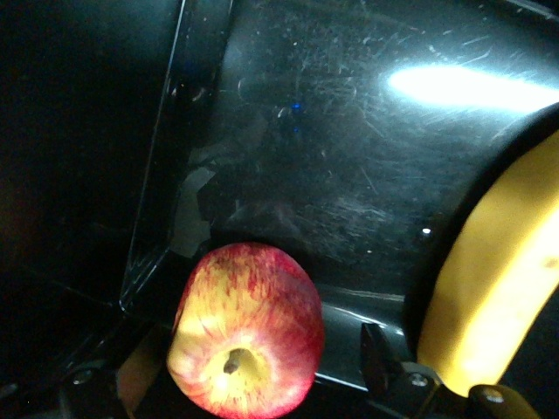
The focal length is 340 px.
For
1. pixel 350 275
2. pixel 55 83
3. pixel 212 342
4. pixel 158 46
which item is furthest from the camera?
pixel 350 275

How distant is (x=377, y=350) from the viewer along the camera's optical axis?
0.13m

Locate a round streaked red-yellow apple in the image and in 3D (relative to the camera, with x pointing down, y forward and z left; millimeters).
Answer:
(244, 327), at (43, 125, 14)

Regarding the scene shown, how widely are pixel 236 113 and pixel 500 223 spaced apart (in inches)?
5.07

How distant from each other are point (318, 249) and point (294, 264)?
23 mm

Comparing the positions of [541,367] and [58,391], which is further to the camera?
[541,367]

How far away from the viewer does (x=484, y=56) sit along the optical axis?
148 mm

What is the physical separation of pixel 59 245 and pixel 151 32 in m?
0.09

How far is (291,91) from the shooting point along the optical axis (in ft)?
0.52

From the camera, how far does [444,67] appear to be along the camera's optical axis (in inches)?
5.91

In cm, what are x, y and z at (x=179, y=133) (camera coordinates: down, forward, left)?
(-3.9, 16.7, 5.1)

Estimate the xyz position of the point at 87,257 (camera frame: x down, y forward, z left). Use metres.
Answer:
(0.020, 0.151, 0.088)

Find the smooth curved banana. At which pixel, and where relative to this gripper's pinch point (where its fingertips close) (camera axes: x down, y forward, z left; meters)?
[498,288], offset (-0.030, -0.022, -0.102)

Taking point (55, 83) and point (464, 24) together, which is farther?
point (464, 24)

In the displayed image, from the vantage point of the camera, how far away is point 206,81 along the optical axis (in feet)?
0.52

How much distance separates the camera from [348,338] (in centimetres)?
20.3

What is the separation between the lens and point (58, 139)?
0.11 meters

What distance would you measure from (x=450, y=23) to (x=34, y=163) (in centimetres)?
16.7

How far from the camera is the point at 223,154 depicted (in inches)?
6.68
